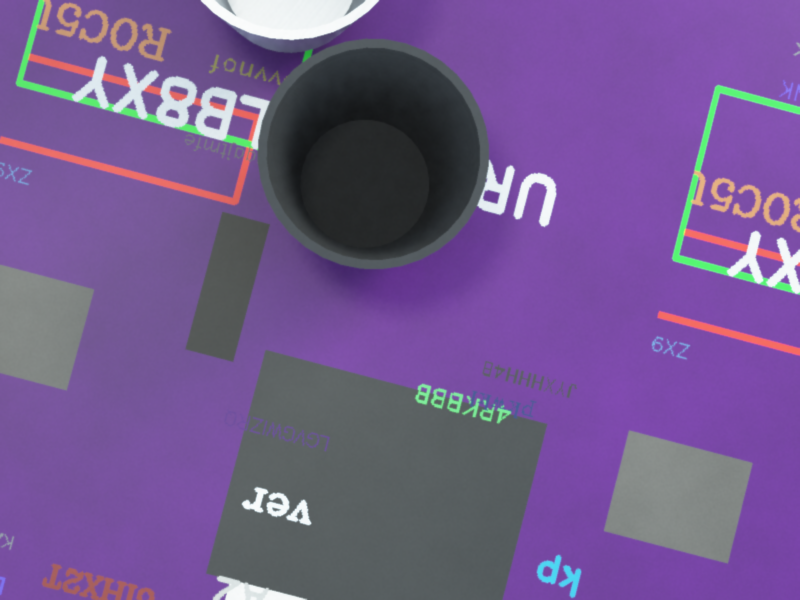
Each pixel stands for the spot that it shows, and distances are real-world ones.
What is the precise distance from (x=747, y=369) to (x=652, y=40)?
0.419 feet

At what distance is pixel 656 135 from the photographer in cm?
77.8

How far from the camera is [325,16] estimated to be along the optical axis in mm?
770

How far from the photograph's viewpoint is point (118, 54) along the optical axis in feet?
2.524

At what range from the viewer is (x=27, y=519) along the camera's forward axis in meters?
0.757

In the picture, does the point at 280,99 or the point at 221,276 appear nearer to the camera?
the point at 280,99

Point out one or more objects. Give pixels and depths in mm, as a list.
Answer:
- cup (373, 153): 768 mm

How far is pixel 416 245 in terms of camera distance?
0.703 meters

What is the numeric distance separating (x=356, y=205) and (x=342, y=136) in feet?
0.085

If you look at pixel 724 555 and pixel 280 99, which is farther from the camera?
pixel 724 555

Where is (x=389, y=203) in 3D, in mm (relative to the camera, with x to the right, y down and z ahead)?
(-4, -36, 767)

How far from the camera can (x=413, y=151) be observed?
2.521 feet

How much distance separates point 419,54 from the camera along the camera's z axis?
2.254 feet

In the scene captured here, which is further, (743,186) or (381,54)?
(743,186)

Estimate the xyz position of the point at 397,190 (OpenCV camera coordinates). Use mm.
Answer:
(-1, -40, 767)

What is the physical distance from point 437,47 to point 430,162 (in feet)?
0.152

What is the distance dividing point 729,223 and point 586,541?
0.130 meters

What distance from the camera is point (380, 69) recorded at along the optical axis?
709 millimetres
